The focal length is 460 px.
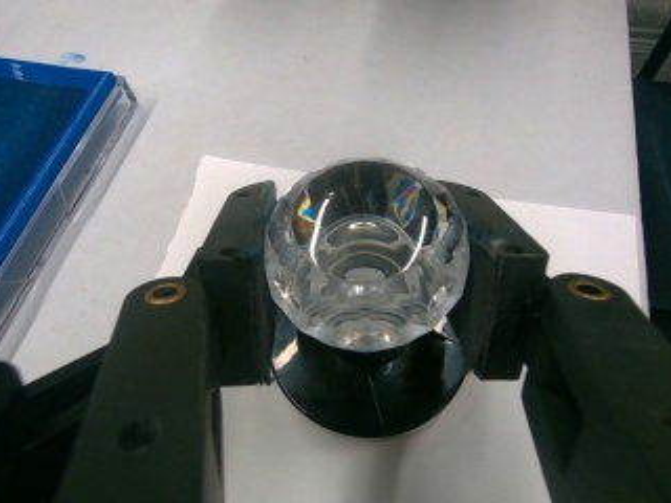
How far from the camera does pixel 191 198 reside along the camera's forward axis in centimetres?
15.8

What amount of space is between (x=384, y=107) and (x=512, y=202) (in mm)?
59

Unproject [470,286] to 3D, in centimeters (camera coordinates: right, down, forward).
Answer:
(2.7, 0.7, 9.1)

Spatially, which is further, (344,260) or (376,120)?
(376,120)

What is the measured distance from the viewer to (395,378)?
3.98 inches

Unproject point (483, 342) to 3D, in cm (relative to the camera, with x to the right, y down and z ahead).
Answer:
(2.8, 1.7, 8.7)

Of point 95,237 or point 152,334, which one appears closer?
point 152,334

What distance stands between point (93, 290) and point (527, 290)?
0.422 ft

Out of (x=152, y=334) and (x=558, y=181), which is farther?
(x=558, y=181)

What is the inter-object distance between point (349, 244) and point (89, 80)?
0.454ft

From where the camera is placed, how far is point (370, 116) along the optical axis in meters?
0.170

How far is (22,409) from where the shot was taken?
61mm

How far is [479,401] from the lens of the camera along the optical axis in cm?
12.2

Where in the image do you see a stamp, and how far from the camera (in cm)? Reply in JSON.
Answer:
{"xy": [370, 386], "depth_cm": 10.1}

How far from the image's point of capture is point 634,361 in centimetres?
6.2

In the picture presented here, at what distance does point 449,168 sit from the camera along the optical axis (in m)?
0.157

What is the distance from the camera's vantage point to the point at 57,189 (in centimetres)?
15.0

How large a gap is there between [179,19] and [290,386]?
180 millimetres
